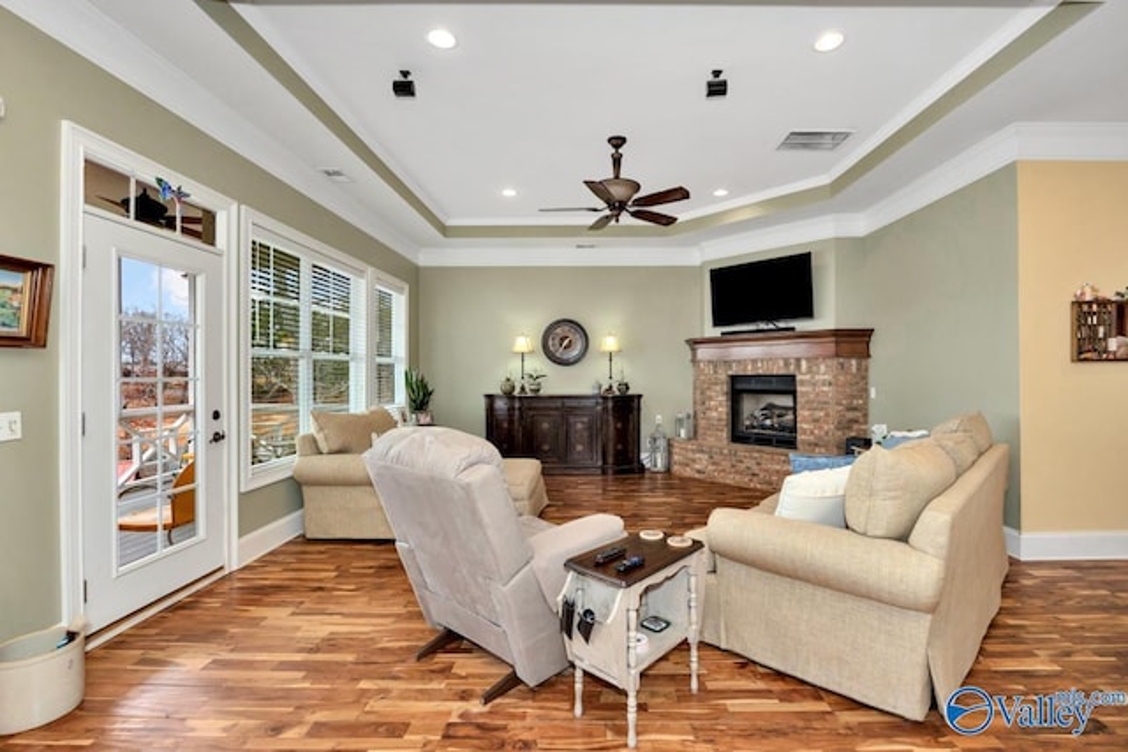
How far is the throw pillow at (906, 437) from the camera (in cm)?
327.1
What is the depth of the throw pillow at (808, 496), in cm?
220.3
